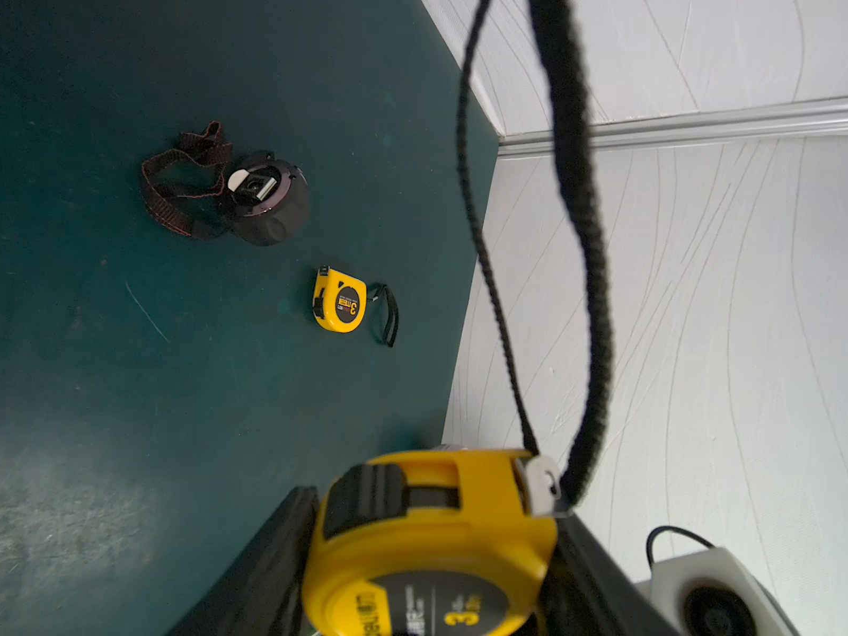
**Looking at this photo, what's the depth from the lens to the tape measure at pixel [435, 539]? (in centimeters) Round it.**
It's 7 cm away.

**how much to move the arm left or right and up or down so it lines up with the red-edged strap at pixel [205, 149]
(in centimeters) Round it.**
Move 15 cm left and 7 cm up to align with the red-edged strap at pixel [205, 149].

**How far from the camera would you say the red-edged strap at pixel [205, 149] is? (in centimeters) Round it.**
The depth is 25 cm.

